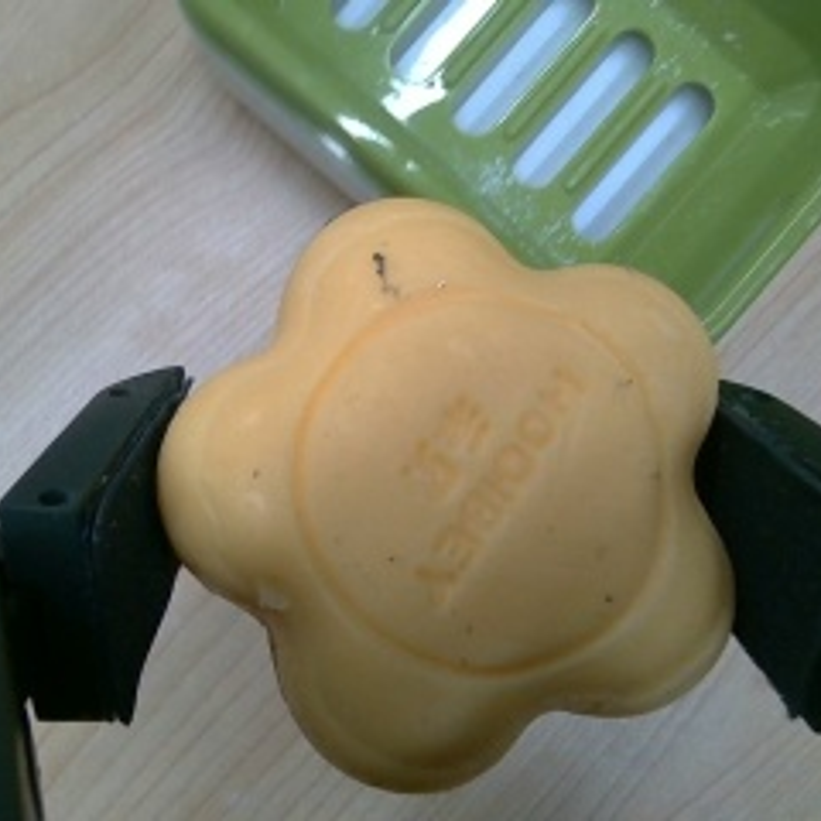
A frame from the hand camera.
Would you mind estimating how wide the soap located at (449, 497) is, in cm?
Around 5.5 centimetres across.
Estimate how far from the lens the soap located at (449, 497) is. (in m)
It's roughly 0.066 metres from the lens.
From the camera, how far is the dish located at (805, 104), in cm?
It's 15.0 centimetres away.
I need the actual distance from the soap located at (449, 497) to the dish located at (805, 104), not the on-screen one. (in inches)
It's about 5.4 inches.
